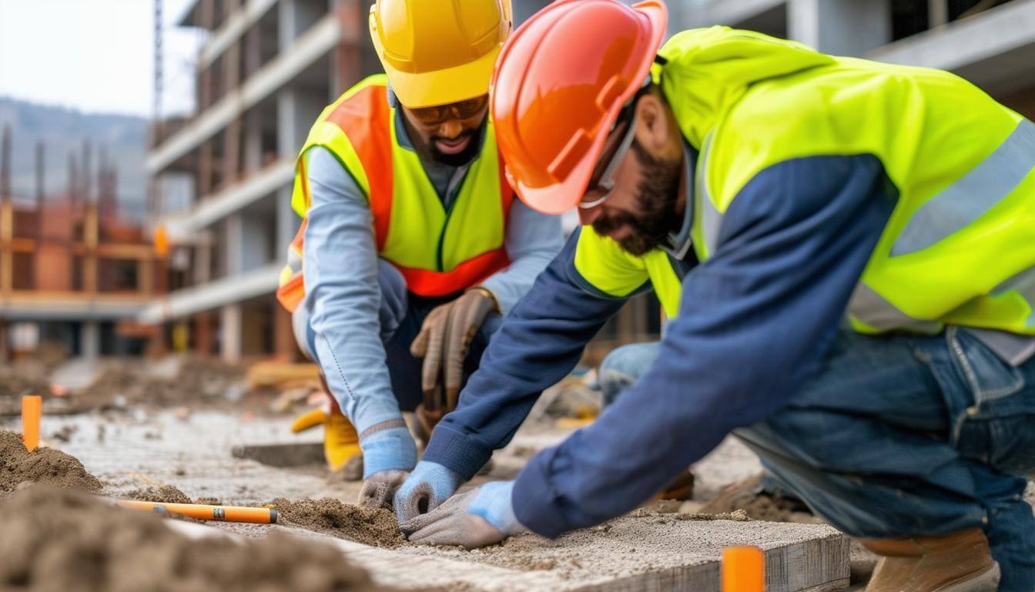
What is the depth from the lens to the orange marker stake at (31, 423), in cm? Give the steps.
Edges: (31, 394), (31, 451)
Actual span parallel to the image plane ≈ 20.0 cm
Span in pixels = 451 - 394 = 57 px
Focal length ≈ 940 px
Distance from the camera = focal length · actual span / span in pixels = 940 · 20.0 / 57 = 329.8 cm
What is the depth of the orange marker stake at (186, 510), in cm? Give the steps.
Edges: (121, 505), (277, 514)
Actual span parallel to the image plane ≈ 36.5 cm
Span in pixels = √((277 - 121)² + (514 - 505)²) = 156 px
Distance from the camera = focal length · actual span / span in pixels = 940 · 36.5 / 156 = 219.9 cm
